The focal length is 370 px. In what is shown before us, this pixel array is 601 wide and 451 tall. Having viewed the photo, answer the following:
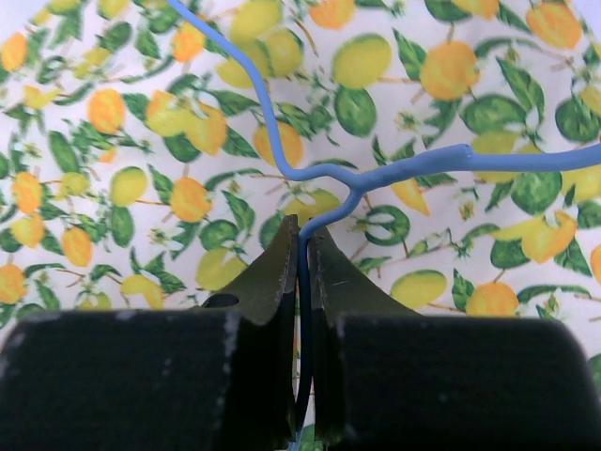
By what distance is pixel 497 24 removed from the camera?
16.1cm

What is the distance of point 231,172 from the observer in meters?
0.187

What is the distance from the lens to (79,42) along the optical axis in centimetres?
21.4

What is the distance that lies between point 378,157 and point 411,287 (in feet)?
0.200

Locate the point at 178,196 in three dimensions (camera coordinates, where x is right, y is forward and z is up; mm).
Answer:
(-66, 192, 16)

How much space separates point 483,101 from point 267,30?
0.358 ft

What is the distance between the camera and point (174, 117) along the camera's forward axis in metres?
0.195

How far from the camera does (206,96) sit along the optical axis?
0.192 m

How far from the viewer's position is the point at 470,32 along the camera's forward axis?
0.163 m

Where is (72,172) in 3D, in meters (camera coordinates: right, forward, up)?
(-0.133, 0.209, 0.032)

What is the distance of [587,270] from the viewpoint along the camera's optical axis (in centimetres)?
15.2

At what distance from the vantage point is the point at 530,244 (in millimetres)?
158

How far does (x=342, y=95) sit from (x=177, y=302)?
0.134 meters

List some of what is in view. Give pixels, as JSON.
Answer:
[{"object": "blue wire hanger", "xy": [441, 160]}]

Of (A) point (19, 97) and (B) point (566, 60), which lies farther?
(A) point (19, 97)

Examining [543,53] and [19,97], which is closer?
[543,53]

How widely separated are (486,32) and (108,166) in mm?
202

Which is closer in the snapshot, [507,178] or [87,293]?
[507,178]
